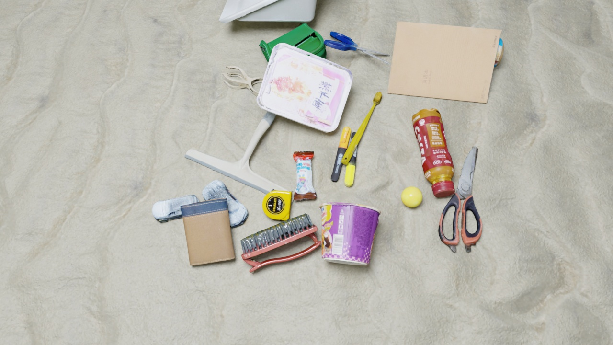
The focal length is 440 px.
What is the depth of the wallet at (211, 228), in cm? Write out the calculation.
Edges: (203, 201), (213, 263)
True size parallel to the image plane ~ 11.6 cm
Size in pixels = sqrt((213 - 203)**2 + (263 - 201)**2) = 63 px
Distance from the camera = focal length * true size / size in pixels = 440 * 11.6 / 63 = 81.0 cm
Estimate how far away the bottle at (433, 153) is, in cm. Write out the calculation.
Edges: (423, 109), (445, 197)
True size parallel to the image plane ~ 17.8 cm
Size in pixels = sqrt((445 - 423)**2 + (197 - 109)**2) = 91 px
Distance from the camera = focal length * true size / size in pixels = 440 * 17.8 / 91 = 86.1 cm
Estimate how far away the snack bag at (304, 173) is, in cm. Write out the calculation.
Edges: (304, 151), (305, 200)
True size parallel to the image plane ~ 9.7 cm
Size in pixels = sqrt((305 - 304)**2 + (200 - 151)**2) = 49 px
Distance from the camera = focal length * true size / size in pixels = 440 * 9.7 / 49 = 87.1 cm
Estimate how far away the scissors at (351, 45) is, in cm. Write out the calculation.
Edges: (324, 43), (389, 62)
True size parallel to the image plane ~ 14.9 cm
Size in pixels = sqrt((389 - 324)**2 + (62 - 43)**2) = 68 px
Distance from the camera = focal length * true size / size in pixels = 440 * 14.9 / 68 = 96.4 cm
